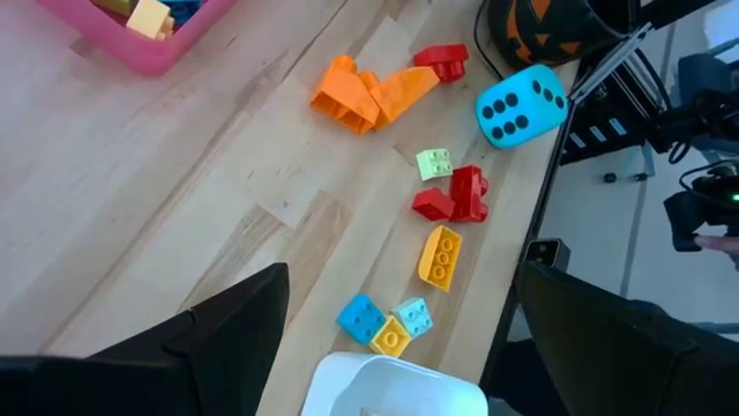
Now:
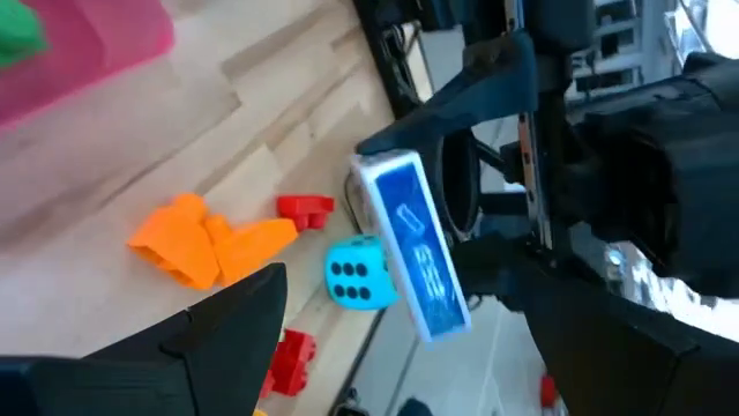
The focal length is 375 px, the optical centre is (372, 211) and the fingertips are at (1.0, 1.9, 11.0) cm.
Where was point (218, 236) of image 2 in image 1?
[372, 83]
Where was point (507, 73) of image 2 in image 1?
out of view
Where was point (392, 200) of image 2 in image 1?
out of view
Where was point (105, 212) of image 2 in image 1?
[289, 80]
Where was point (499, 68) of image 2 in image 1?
out of view
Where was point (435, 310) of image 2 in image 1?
out of view
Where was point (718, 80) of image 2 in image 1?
out of view
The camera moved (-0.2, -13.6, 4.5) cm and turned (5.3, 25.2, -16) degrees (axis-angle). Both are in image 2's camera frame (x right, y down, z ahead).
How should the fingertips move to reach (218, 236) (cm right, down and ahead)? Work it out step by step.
Match in image 1: (372, 83)
Lens distortion: small
Without the rotation = (372, 83) rotated by (-5.3, -25.2, 16) degrees = (235, 93)
Shift in y = 93 − 236 = -143 px
Pixels from centre = 93 − 211 = -118 px
Depth = (focal length × move down − pixels from centre × move ahead) / shift = (375 × (-13.6) − (-118) × 4.5) / (-143) = (-5100 − (-531)) / (-143) = -4569 / (-143) = 32.0 cm
Right of the camera = (x − centre x) × depth / focal length = (218 − 372) × 32.0 / 375 = -13.1 cm
Down from the camera = (y − centre y) × depth / focal length = (236 − 211) × 32.0 / 375 = 2.1 cm
Offset = (right, down, depth) − fingertips = (-13.1, 2.1, 32.0) − (1.0, 1.9, 11.0) = (-14.1, 0.2, 21.0) cm
Between the fingers? no
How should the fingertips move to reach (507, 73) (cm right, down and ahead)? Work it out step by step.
Match in image 1: out of view, so can't triangulate
Estimated depth ≈ 14.7 cm
Right of the camera = (x − centre x) × depth / focal length = (507 − 372) × 14.7 / 375 = 5.3 cm
Down from the camera = (y − centre y) × depth / focal length = (73 − 211) × 14.7 / 375 = -5.4 cm
Offset = (right, down, depth) − fingertips = (5.3, -5.4, 14.7) − (1.0, 1.9, 11.0) = (4.3, -7.3, 3.7) cm
Between the fingers? no
